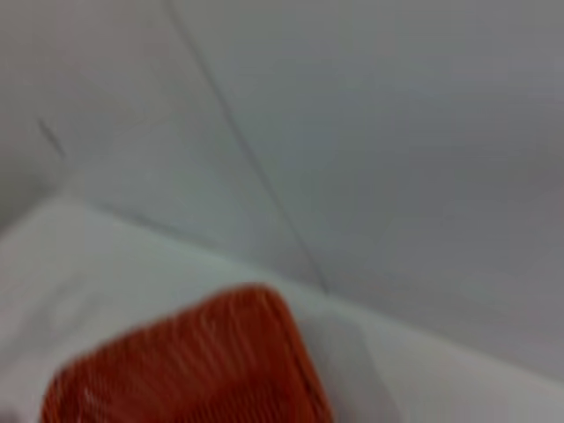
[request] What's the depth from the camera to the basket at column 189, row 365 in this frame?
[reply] Roughly 44.8 cm
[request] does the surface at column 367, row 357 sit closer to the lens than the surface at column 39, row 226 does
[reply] Yes
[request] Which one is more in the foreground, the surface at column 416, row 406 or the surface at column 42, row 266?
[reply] The surface at column 416, row 406
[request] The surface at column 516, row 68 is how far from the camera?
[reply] Roughly 21.6 cm
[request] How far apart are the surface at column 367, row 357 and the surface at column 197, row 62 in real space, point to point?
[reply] Roughly 26.5 cm
